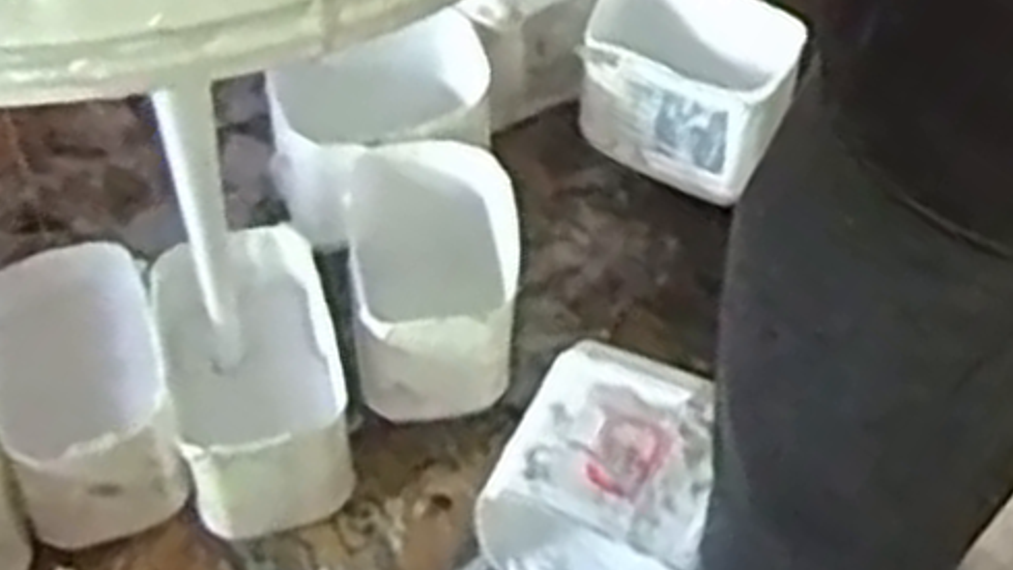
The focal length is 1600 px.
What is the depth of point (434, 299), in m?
1.081
